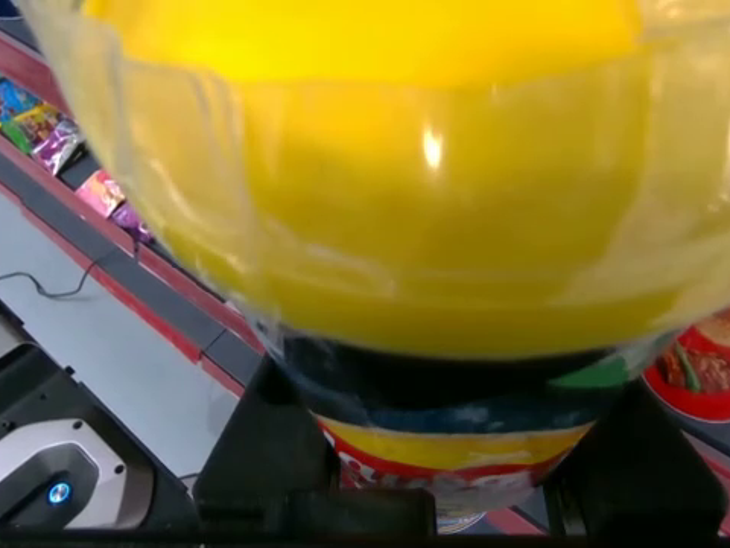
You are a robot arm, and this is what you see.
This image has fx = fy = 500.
The spot at pixel (50, 291) appears at a camera distance of 139.8 cm.
Out of the spot at pixel (674, 376) and the spot at pixel (90, 460), the one further from the camera is the spot at pixel (90, 460).
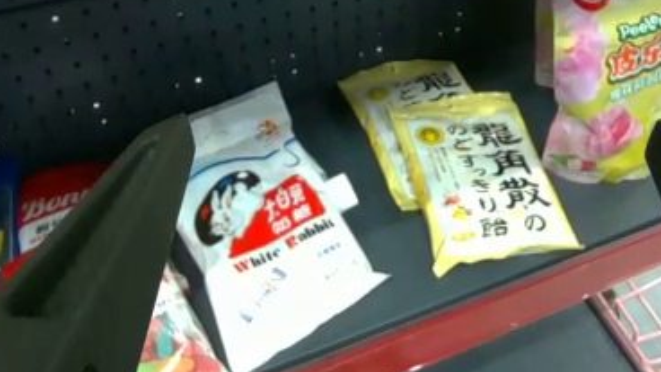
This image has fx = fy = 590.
The snack packets at (475, 173) appears at a camera distance of 52.2 cm.
Out of the spot at pixel (631, 178) and the spot at pixel (577, 45), the one further from the camera is the spot at pixel (631, 178).
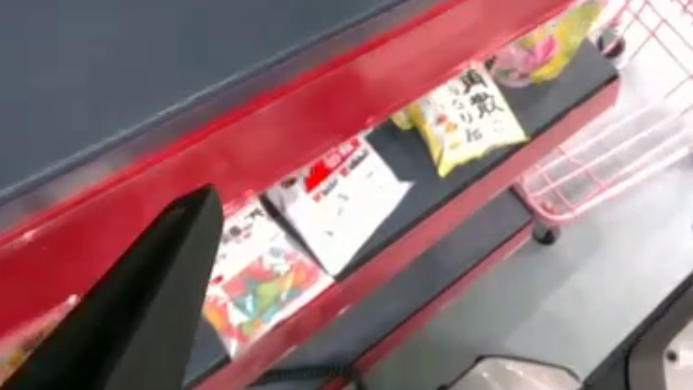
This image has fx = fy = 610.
The spot at pixel (643, 233) appears at a camera distance of 136.8 cm.
Out of the spot at pixel (162, 6) and the spot at pixel (354, 276), the one further from the camera is the spot at pixel (354, 276).
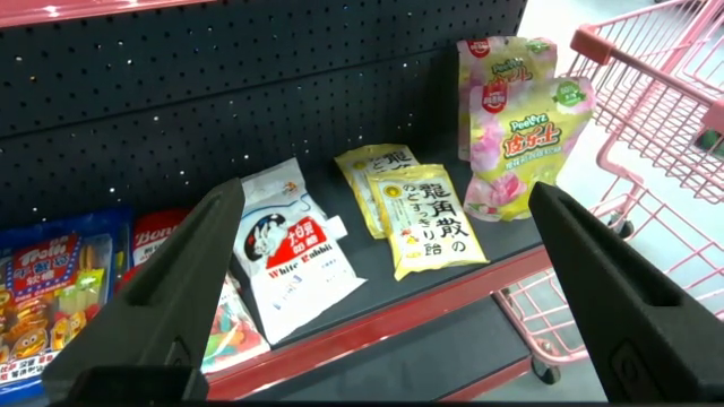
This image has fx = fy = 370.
The spot at pixel (496, 311) appears at a camera distance of 87.9 cm.
Out of the white bag at (287, 249) and the spot at pixel (627, 265), the one further from the camera is the white bag at (287, 249).
